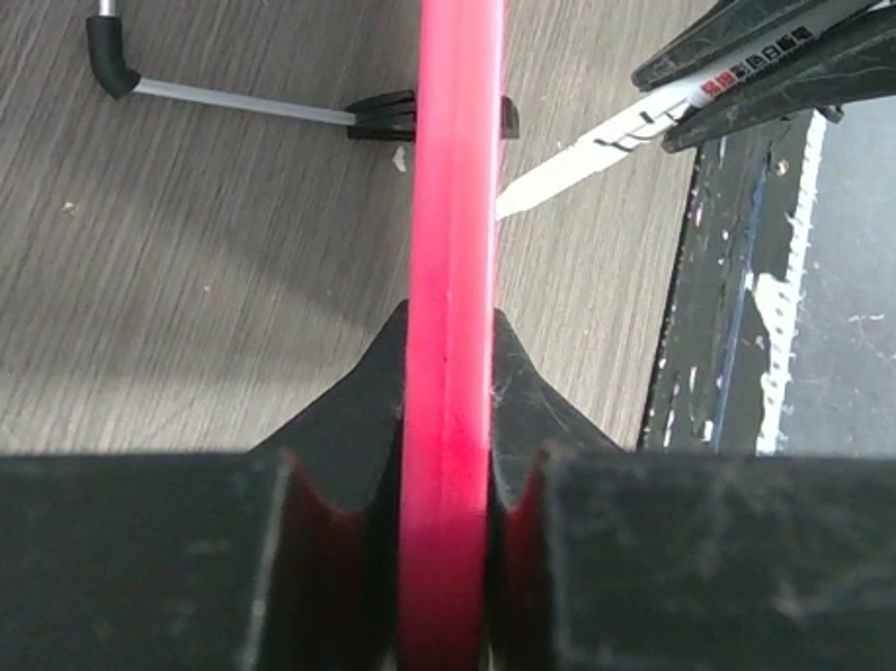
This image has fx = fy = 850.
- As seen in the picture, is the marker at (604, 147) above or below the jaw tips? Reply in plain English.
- In the picture, the marker at (604, 147) is above the jaw tips.
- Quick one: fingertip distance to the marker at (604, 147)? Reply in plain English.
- My estimate: 0.085 m.
